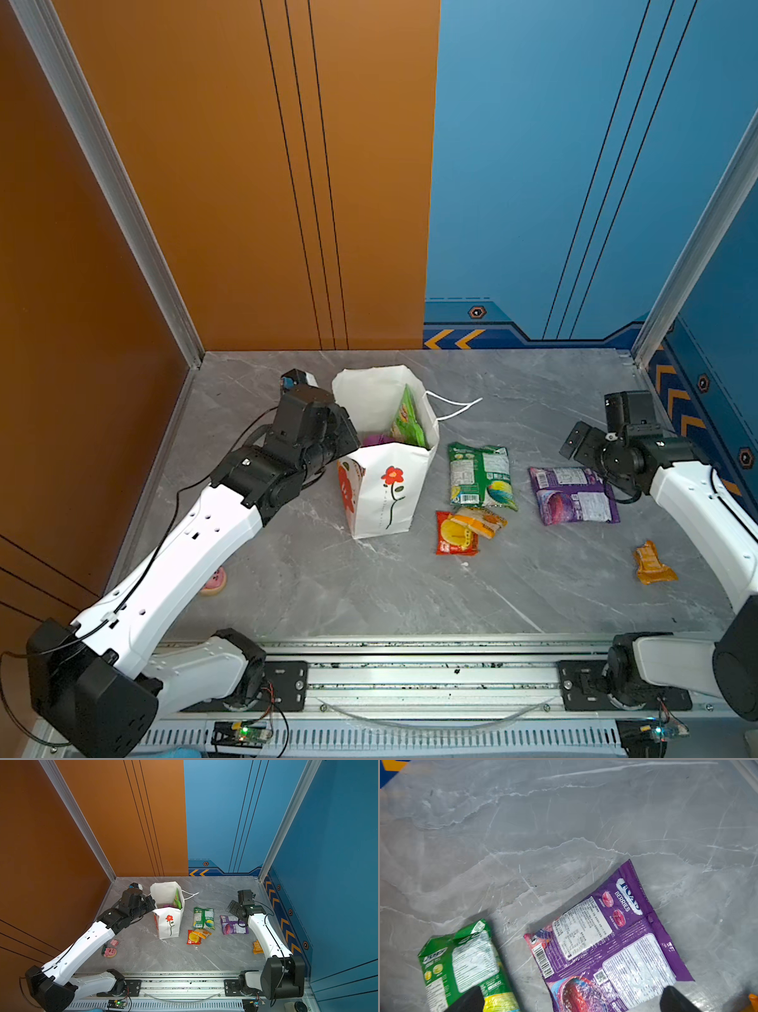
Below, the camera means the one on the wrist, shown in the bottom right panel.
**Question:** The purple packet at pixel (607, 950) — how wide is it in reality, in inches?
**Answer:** roughly 5.7 in

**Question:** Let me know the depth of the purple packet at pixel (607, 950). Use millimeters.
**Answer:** roughly 198 mm

